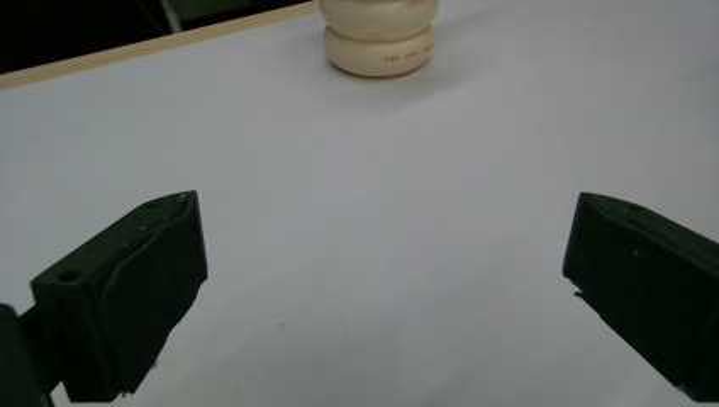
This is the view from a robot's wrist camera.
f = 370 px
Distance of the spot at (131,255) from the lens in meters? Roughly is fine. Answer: 0.07 m
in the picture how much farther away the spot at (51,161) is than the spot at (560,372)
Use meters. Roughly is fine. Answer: 0.10 m
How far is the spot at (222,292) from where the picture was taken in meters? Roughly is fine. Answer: 0.18 m
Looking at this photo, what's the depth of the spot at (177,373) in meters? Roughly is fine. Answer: 0.16 m
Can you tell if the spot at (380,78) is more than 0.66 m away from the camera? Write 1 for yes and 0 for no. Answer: 0
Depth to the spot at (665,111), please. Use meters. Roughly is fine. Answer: 0.29 m
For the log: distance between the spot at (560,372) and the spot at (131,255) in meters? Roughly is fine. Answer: 0.17 m
